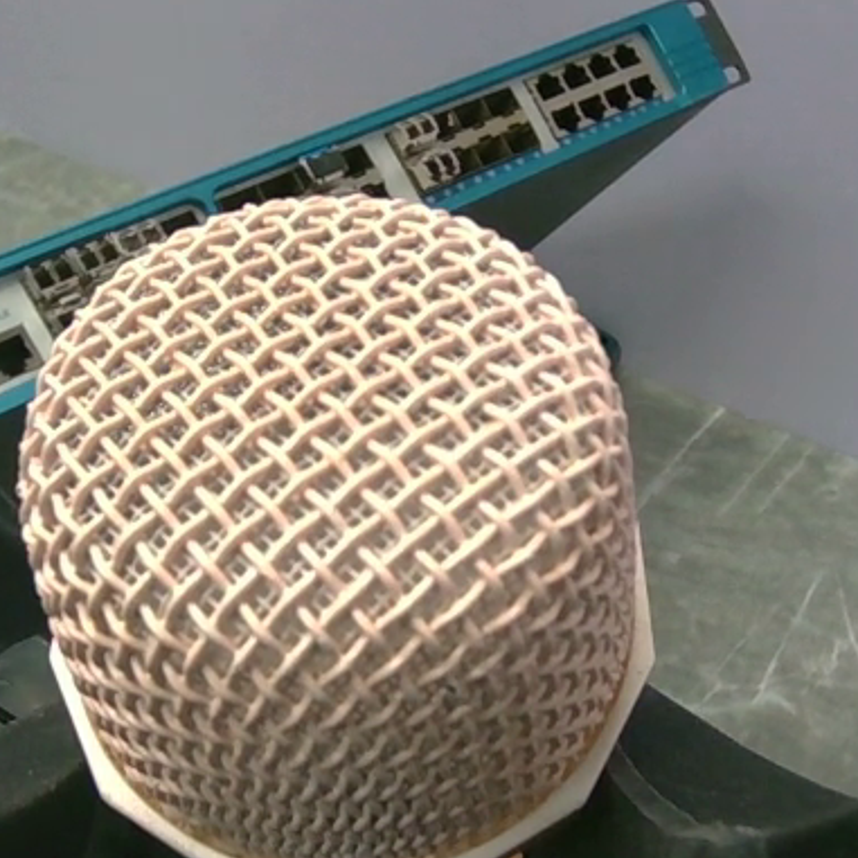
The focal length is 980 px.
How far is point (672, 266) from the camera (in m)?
0.60
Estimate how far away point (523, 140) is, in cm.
36.1
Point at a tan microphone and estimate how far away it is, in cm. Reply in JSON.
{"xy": [327, 489], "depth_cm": 7.0}
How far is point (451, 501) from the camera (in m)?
0.07
